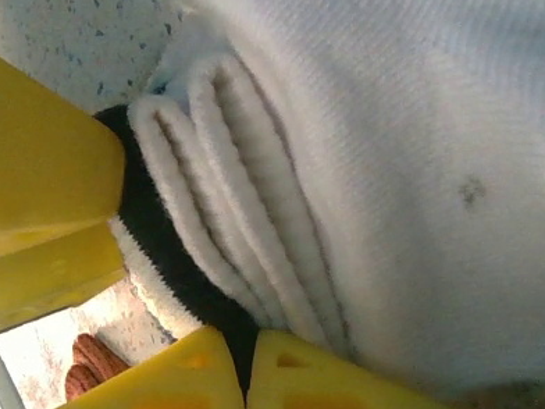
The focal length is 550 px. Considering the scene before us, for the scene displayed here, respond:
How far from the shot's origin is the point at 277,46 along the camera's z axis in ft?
0.267

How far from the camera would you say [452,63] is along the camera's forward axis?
71mm

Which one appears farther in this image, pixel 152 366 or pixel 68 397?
pixel 68 397

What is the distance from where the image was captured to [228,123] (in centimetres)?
9.1

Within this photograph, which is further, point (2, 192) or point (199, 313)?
point (199, 313)

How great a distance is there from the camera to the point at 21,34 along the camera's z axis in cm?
16.7

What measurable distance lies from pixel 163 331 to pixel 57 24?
91mm

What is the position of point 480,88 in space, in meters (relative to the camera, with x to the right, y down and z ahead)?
(0.026, -0.015, 0.069)

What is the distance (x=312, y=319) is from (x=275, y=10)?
0.050m

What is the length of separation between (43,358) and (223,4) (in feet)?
0.615

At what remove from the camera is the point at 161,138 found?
0.312ft

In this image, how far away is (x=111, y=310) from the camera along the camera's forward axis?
166mm

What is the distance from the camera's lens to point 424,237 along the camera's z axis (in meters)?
0.081

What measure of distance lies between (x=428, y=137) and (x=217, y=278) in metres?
0.042

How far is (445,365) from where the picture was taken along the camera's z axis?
0.084 m

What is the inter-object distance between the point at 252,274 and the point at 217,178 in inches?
0.67

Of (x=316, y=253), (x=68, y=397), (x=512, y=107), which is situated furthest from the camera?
(x=68, y=397)

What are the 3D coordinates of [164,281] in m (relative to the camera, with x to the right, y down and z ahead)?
(-0.020, 0.014, 0.099)

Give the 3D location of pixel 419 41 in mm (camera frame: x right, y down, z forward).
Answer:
(20, -22, 73)

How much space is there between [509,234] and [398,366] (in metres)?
0.028

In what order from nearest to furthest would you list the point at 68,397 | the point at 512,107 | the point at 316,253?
the point at 512,107 → the point at 316,253 → the point at 68,397

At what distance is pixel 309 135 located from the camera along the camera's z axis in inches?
3.30

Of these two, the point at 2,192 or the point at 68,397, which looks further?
the point at 68,397
